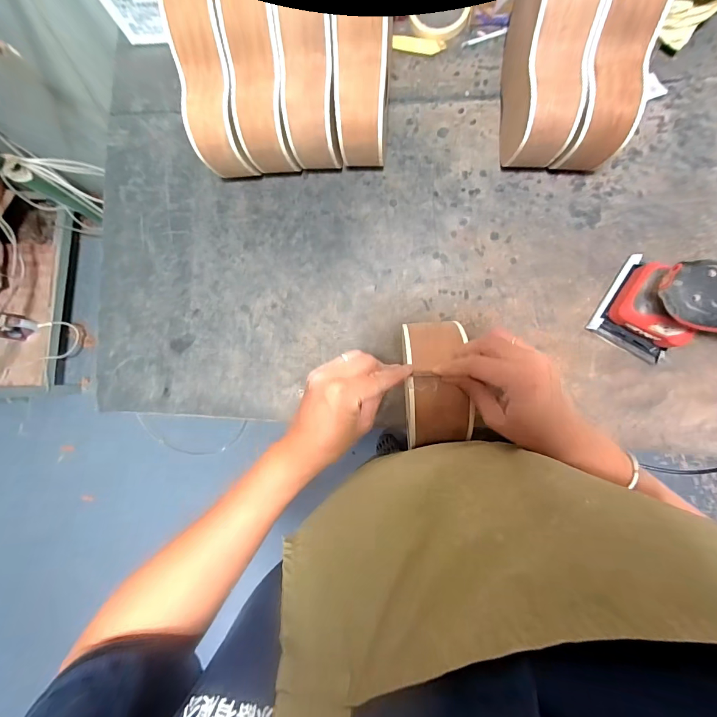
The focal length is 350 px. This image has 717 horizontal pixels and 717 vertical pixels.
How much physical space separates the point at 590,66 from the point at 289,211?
429mm

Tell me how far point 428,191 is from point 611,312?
32.1cm

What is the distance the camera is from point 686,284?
1.317 feet

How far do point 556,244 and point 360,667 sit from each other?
577mm

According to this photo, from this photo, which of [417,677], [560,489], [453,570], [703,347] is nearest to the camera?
[417,677]

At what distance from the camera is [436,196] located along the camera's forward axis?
1.822ft

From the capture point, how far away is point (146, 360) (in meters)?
0.59

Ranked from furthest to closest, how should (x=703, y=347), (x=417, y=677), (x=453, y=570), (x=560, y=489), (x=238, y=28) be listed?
(x=703, y=347)
(x=238, y=28)
(x=560, y=489)
(x=453, y=570)
(x=417, y=677)

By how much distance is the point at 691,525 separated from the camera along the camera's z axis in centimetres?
19.4

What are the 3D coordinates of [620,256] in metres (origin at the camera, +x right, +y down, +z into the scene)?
(0.388, -0.151, 0.524)

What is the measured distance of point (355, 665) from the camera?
0.492ft

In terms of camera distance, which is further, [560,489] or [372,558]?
[560,489]

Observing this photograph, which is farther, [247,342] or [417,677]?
[247,342]

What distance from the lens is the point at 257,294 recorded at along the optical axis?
578mm

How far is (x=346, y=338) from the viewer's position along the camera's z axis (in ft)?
1.84

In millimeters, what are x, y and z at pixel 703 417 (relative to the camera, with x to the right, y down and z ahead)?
(487, 83, 498)

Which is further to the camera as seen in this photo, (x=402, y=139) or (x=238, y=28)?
(x=402, y=139)

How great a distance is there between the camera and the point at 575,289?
0.53m

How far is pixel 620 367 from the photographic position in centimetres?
51.6

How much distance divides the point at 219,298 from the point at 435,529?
504 mm

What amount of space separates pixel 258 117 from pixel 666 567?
570 mm

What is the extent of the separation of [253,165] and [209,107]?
0.08 m

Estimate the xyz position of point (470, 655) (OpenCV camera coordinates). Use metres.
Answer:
(0.046, 0.122, 0.145)
